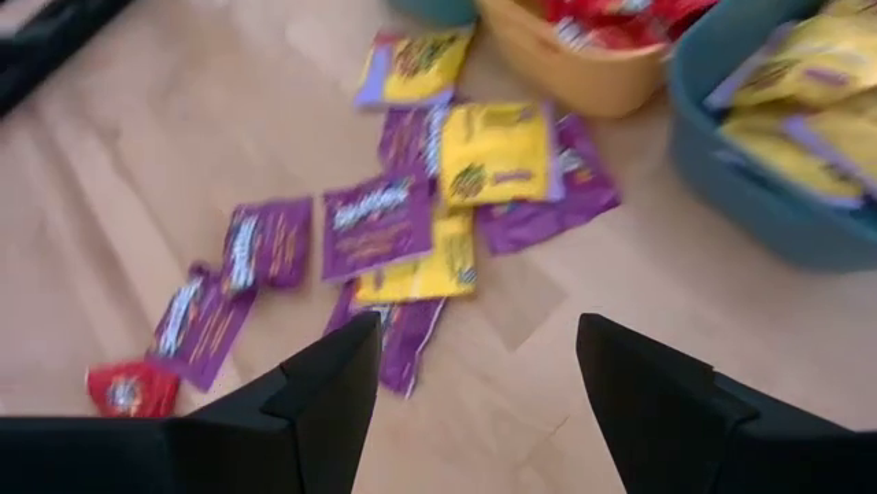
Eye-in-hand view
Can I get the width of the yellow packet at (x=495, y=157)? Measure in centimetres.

7.7 centimetres wide.

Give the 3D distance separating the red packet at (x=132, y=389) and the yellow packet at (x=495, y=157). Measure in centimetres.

I'd say 30.3 centimetres.

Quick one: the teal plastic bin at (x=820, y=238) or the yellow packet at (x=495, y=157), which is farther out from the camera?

The yellow packet, I'd say.

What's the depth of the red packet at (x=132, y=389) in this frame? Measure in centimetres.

Somewhere near 31.6 centimetres.

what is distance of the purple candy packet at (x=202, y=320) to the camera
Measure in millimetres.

Maybe 322 millimetres.

